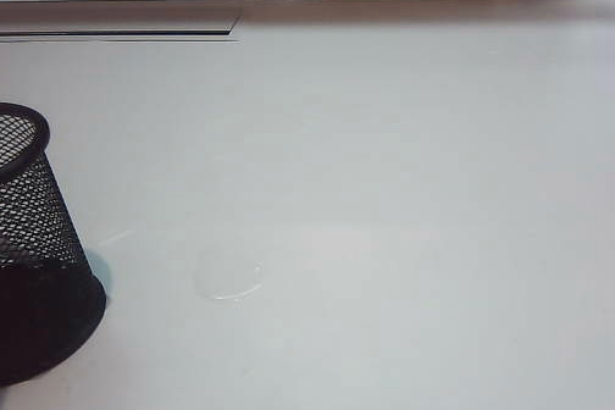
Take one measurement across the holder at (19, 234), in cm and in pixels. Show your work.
Physical size ≈ 12.4 cm
Edge pixels: (19, 105), (19, 382)
Size in the image = 382 - 105 = 277 px
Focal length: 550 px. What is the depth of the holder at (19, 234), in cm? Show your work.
Depth = focal length · physical size / size in the image = 550 · 12.4 / 277 = 24.6 cm
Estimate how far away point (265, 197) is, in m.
0.366
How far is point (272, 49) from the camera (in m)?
0.583
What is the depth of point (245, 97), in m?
0.492
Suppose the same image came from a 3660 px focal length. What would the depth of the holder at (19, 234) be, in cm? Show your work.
Depth = focal length · physical size / size in the image = 3660 · 12.4 / 277 = 163.8 cm
